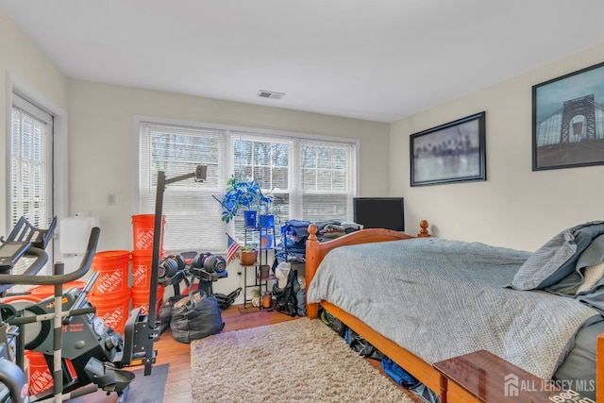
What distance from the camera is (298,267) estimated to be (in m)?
3.39

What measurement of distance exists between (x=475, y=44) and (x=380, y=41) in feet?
2.39

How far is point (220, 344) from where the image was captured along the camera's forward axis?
2.34 metres

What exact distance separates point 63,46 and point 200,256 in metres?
2.00

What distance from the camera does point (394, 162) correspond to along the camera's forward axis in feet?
13.7

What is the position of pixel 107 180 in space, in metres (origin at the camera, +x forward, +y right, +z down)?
(2.86, -1.97, -0.21)

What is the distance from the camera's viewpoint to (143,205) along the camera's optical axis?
9.87 feet

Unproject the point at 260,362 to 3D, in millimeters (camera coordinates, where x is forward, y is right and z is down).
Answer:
(2053, -305, 1170)

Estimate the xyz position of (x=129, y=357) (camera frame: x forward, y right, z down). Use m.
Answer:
(1.71, -1.04, 0.94)

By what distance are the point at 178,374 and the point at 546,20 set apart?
3.44 meters

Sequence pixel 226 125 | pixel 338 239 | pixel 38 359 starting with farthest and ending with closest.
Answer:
1. pixel 226 125
2. pixel 338 239
3. pixel 38 359

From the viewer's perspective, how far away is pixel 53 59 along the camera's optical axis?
238 centimetres

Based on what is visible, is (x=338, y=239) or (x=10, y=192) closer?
(x=10, y=192)

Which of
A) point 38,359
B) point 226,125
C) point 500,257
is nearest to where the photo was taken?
point 38,359

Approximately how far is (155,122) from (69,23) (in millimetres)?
1167

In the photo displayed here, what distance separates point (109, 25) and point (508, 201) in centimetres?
363

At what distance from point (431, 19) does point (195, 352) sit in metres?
2.95

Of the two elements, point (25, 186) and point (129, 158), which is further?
point (129, 158)

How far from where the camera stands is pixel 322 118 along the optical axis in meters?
3.82

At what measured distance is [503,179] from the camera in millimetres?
2795

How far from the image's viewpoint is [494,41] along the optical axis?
2104mm

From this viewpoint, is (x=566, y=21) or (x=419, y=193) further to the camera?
(x=419, y=193)

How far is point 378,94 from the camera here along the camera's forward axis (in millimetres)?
3146
